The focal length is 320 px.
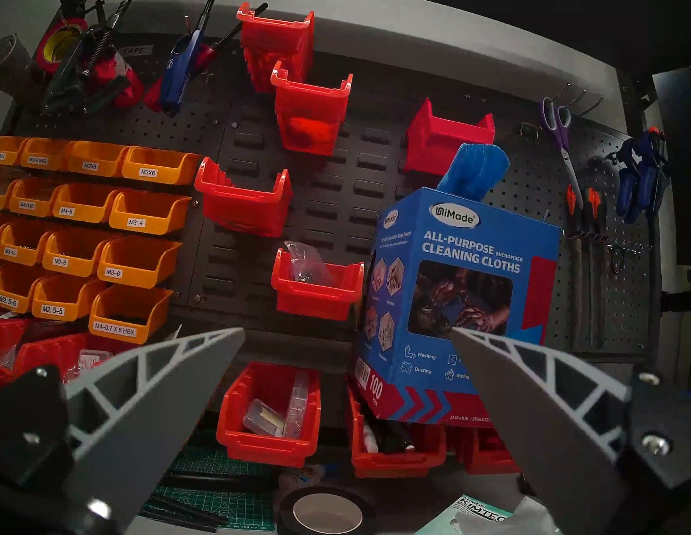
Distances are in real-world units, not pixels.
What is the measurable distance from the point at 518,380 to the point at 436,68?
0.83 metres

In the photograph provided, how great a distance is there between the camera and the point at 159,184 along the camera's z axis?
486 mm

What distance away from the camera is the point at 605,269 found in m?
0.58

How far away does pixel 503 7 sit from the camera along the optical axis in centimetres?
56.2

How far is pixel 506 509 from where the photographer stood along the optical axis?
1.335 ft

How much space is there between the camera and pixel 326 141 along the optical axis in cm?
47.4

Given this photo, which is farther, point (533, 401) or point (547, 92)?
point (547, 92)

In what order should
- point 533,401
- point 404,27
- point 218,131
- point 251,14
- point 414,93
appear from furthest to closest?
point 404,27
point 414,93
point 218,131
point 251,14
point 533,401

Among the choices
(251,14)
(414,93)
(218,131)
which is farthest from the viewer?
(414,93)

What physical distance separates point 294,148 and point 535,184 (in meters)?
0.46

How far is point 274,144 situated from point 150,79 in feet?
0.90

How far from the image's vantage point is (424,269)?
320 millimetres

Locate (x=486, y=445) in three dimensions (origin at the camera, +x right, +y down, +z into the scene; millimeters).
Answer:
(164, 209, 356)

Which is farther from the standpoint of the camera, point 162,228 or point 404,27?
point 404,27

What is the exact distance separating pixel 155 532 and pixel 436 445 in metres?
0.32

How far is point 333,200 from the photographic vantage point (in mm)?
541

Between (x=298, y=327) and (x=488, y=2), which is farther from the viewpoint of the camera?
(x=488, y=2)

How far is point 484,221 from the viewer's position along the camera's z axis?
0.33 m

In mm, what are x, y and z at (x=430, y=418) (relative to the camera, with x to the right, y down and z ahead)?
(86, 153, 320)

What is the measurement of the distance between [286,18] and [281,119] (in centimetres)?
47.0

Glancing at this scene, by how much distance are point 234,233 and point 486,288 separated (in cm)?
38.6

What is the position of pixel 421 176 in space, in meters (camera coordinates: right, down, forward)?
(0.137, -0.161, 0.561)

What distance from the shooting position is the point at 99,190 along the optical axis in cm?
44.1
